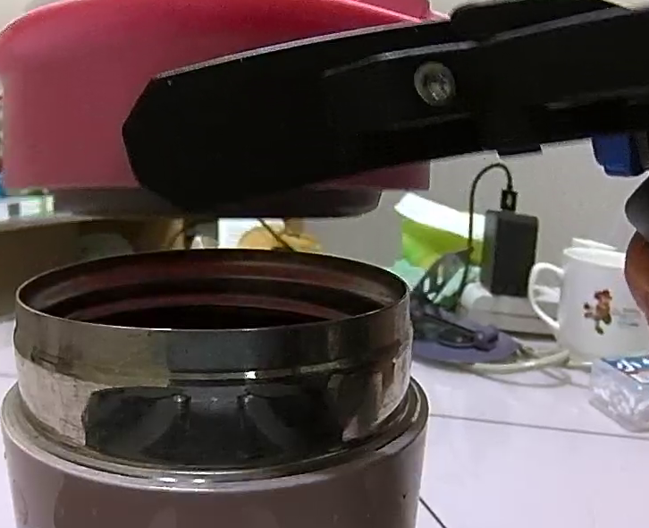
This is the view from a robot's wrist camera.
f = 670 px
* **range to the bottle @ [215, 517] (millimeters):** 83
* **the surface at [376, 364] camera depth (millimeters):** 95
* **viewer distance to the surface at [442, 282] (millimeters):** 519
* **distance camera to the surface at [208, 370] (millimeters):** 82
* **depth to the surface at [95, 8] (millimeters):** 82
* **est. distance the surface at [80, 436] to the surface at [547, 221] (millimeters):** 978
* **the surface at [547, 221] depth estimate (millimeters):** 983
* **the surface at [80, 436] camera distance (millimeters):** 85
